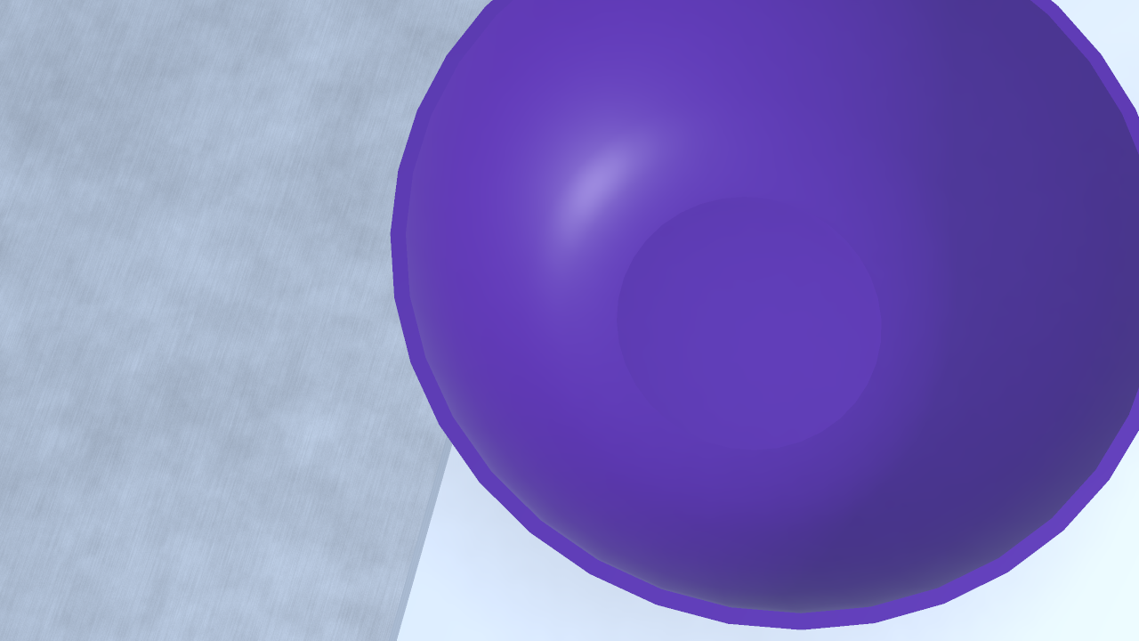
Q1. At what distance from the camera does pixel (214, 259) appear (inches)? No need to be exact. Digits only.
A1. 52

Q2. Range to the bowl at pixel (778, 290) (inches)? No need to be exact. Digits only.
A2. 14

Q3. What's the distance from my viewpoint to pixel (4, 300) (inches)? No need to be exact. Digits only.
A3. 51

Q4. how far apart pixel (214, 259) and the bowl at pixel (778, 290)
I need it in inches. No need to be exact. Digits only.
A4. 40

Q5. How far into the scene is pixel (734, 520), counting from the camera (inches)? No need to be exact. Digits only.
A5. 13

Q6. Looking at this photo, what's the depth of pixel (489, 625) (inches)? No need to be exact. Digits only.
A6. 14

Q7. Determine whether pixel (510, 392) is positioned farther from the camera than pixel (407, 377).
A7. No.

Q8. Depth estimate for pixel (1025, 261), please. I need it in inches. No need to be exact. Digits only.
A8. 14

